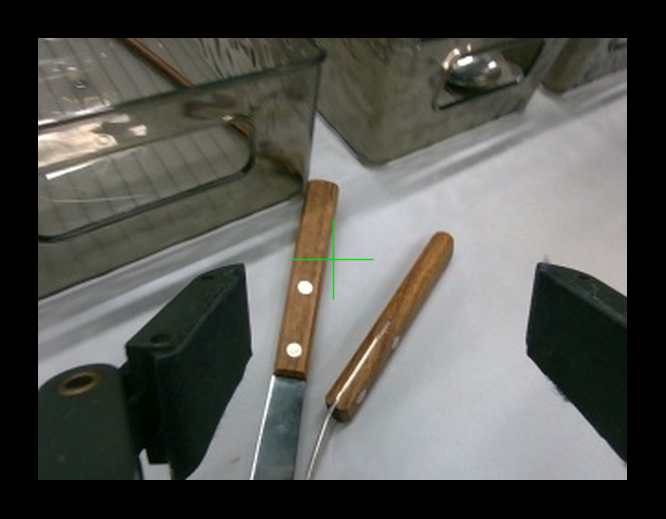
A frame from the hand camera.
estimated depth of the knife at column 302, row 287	17.1 centimetres
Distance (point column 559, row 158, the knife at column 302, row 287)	20.5 centimetres
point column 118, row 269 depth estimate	17.4 centimetres
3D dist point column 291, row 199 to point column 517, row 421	14.8 centimetres
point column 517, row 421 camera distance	15.9 centimetres
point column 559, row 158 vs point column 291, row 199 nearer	point column 291, row 199
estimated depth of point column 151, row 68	25.5 centimetres
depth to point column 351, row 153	23.7 centimetres
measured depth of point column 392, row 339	16.1 centimetres
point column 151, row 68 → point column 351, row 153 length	13.7 centimetres
